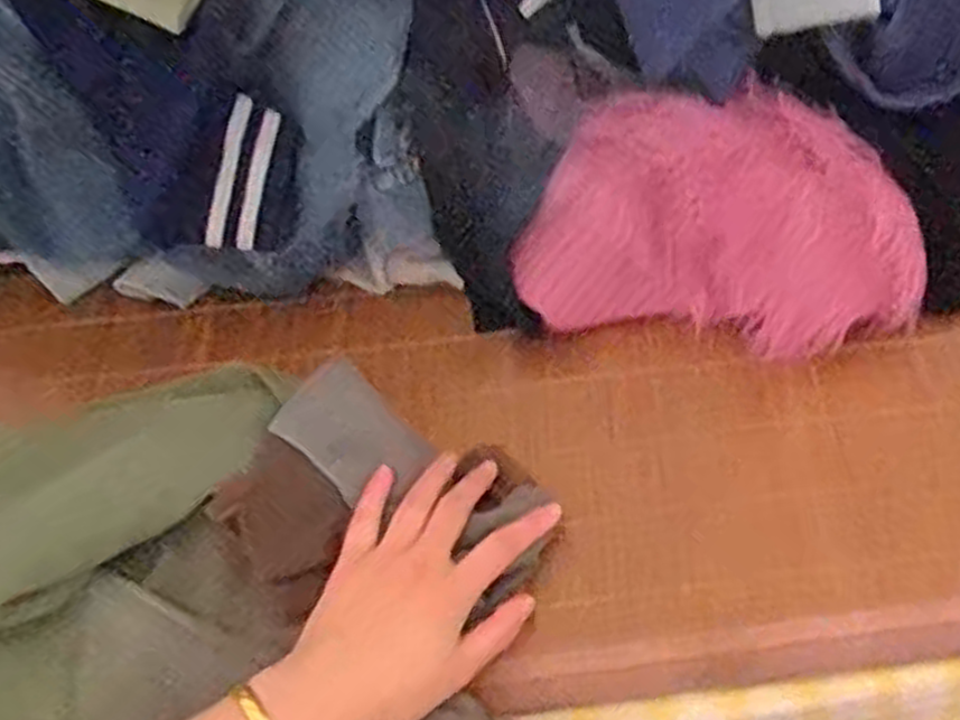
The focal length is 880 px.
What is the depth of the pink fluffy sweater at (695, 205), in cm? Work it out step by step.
Endpoints: (514, 250), (926, 295)
Real size: about 28.1 cm
Size in pixels = sqrt((926 - 514)^2 + (295 - 250)^2) = 414 px
Distance from the camera = focal length * real size / size in pixels = 880 * 28.1 / 414 = 59.7 cm
